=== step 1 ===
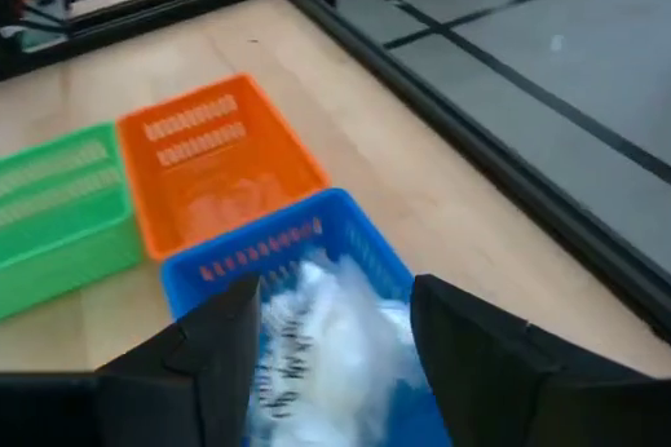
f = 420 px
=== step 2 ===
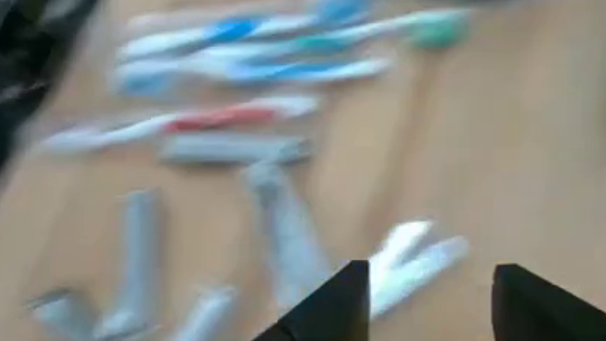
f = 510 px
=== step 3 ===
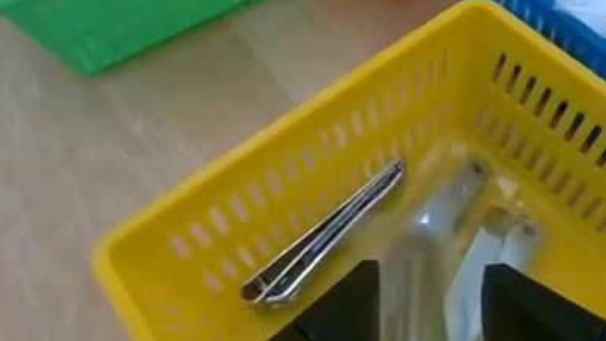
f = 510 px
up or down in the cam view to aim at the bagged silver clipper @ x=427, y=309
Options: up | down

down

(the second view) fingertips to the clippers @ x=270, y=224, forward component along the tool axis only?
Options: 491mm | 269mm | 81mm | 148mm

148mm

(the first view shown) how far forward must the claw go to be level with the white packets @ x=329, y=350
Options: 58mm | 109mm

58mm

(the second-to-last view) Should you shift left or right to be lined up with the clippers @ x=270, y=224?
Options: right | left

left

